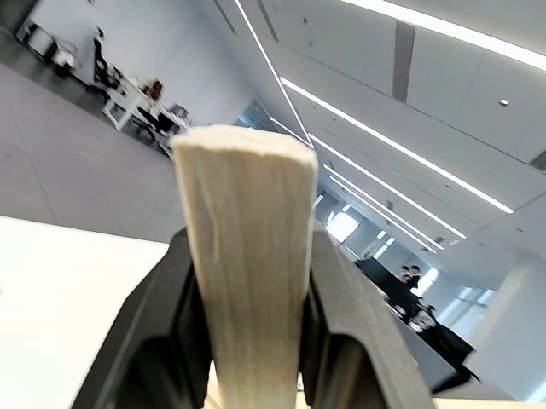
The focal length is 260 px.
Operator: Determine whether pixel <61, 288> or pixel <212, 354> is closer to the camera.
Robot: Pixel <212, 354>, it seems.
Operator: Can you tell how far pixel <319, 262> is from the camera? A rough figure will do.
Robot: About 65 mm from the camera.
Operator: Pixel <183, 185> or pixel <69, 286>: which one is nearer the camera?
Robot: I'd say pixel <183, 185>.
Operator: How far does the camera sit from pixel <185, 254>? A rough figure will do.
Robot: I'd estimate 67 mm.
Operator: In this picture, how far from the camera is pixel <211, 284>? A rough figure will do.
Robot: Looks like 61 mm.
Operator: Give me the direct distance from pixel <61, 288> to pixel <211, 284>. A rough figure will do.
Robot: Estimated: 395 mm.
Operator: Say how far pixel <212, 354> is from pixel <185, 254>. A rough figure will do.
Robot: 29 mm
